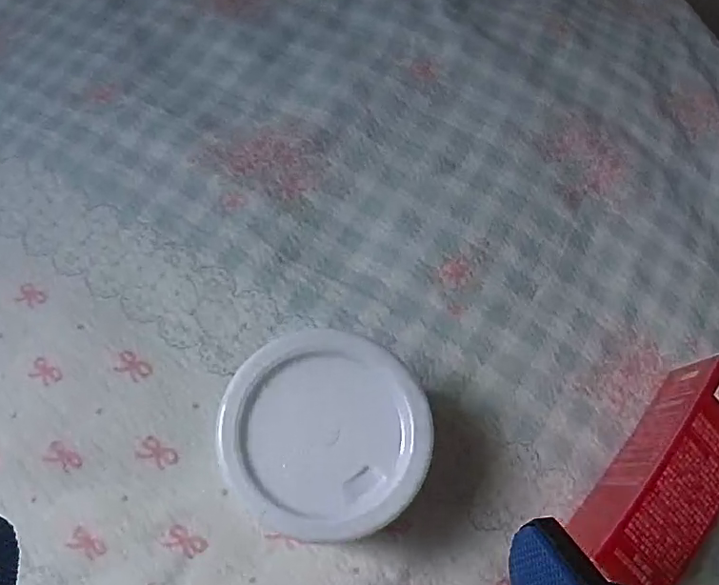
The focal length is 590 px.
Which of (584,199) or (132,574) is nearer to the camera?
(132,574)

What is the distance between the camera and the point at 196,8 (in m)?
0.29

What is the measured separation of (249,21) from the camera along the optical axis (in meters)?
0.29

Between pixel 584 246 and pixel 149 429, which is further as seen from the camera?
pixel 584 246

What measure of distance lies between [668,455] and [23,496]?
0.25 metres

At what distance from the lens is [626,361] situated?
0.24 m

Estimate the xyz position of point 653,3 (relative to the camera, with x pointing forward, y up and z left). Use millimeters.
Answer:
(330, 199, -206)

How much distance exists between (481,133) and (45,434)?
0.781 feet

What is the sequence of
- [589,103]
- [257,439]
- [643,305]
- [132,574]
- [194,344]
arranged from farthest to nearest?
[589,103] → [643,305] → [194,344] → [132,574] → [257,439]

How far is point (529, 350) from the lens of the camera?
0.786ft

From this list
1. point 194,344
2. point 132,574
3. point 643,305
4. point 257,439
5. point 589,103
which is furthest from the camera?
point 589,103

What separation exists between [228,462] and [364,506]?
0.04 m

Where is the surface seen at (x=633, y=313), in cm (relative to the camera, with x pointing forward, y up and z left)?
(24.9, -0.7, -12.6)

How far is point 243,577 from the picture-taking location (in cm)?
20.0

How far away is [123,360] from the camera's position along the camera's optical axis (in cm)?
22.3

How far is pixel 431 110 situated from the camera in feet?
0.91

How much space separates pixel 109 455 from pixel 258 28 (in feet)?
0.74

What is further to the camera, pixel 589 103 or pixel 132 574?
pixel 589 103

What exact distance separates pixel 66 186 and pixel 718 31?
568mm

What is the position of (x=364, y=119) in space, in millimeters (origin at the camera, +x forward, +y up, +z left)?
(271, 82, -4)

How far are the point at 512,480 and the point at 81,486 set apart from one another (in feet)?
0.57

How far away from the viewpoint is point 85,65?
276 millimetres

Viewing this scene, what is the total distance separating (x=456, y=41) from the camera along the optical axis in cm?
29.3
